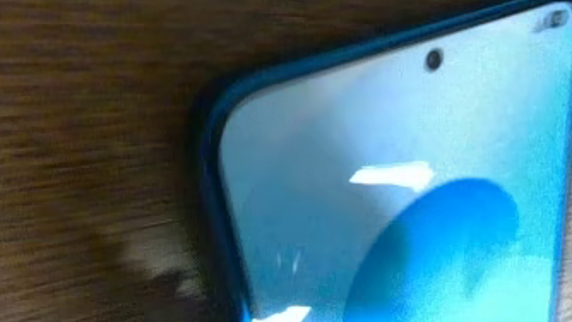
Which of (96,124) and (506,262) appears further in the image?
(506,262)

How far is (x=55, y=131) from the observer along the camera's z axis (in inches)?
3.00

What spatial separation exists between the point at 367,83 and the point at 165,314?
0.049m

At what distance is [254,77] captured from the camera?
0.256 feet

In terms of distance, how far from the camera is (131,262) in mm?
87

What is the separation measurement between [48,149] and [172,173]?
17 millimetres

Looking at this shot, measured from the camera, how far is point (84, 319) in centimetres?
8.7

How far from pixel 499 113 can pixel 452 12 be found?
20mm

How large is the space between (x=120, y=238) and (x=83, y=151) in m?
0.015

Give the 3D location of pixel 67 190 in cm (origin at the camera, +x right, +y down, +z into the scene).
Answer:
(-2.9, 0.4, 7.9)

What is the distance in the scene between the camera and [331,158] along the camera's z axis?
3.35 inches

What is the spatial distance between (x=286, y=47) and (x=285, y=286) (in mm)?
38

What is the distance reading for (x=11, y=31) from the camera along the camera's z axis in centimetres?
7.0

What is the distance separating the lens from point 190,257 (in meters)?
0.091

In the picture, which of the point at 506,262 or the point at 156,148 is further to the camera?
the point at 506,262

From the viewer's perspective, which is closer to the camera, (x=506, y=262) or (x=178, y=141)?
(x=178, y=141)

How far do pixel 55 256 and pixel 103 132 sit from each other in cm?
1.9

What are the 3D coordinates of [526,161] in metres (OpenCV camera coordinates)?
(0.048, 0.000, 0.105)

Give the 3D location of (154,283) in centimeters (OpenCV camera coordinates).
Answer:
(-2.0, 1.9, 9.0)

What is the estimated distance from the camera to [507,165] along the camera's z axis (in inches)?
4.06

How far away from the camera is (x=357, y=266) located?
9.5cm
